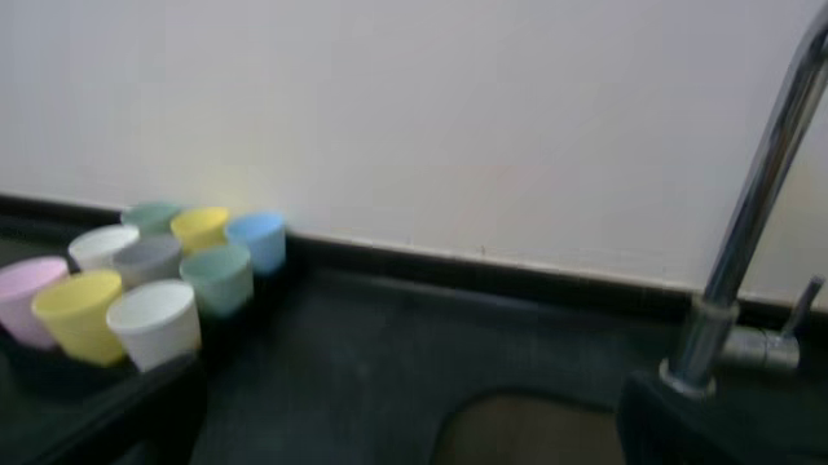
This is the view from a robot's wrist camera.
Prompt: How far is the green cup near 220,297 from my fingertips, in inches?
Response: 16.8

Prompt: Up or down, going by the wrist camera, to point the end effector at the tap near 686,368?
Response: down

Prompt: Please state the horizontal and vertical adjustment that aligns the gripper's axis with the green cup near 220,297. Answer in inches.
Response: left: 8.6; down: 8.2

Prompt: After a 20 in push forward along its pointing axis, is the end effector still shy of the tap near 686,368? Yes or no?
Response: No.

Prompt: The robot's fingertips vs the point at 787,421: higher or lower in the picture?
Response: Higher.

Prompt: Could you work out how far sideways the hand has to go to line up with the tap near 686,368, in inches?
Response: right: 10.2

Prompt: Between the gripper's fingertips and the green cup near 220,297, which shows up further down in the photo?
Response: The gripper's fingertips.

